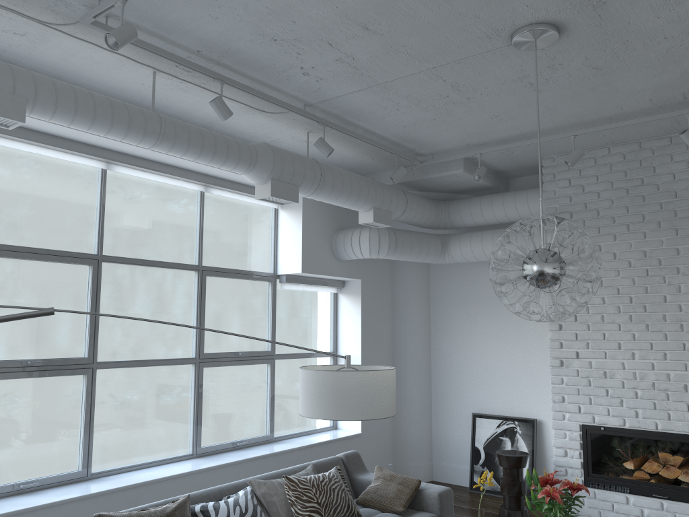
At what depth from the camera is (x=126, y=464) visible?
20243mm

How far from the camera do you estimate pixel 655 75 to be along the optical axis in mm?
3739

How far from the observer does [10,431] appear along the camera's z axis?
1756 centimetres

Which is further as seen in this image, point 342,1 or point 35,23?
point 35,23

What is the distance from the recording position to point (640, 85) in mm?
3894

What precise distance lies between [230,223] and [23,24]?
76.9 ft

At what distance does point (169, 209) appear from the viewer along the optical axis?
78.2 ft

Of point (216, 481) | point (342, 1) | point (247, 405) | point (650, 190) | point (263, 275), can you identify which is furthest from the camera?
point (247, 405)

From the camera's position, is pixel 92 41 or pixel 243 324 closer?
pixel 92 41

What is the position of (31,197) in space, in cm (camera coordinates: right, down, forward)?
(-1017, -198, 1941)

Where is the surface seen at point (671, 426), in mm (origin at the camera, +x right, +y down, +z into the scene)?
(2554, 1310, 4655)

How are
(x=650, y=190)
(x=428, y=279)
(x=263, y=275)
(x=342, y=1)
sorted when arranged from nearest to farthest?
(x=342, y=1), (x=650, y=190), (x=263, y=275), (x=428, y=279)

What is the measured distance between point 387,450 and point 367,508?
2.35 m

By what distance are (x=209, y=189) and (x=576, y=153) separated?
9.87ft

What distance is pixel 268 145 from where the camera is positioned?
4.33 meters

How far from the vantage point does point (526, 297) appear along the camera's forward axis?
325 cm

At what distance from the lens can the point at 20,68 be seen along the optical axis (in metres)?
3.00

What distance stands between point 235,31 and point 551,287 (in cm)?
211

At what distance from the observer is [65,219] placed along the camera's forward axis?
20391mm

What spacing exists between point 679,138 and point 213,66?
370cm

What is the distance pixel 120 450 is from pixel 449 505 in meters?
18.8

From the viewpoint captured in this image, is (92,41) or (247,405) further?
(247,405)

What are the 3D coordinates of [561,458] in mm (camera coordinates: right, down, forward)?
(1872, 1727, 5147)
